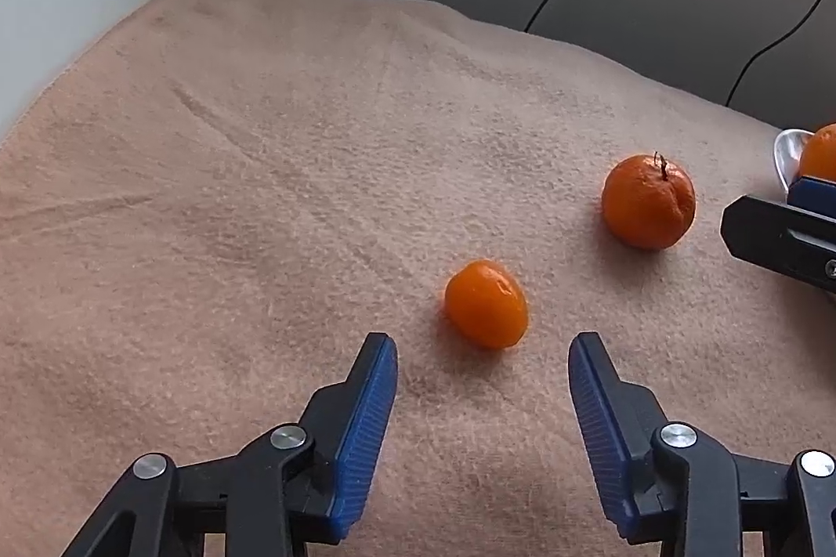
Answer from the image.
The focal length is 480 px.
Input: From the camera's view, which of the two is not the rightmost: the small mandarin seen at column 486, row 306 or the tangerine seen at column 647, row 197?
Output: the small mandarin
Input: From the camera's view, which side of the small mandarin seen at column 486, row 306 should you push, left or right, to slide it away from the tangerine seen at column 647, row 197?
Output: right
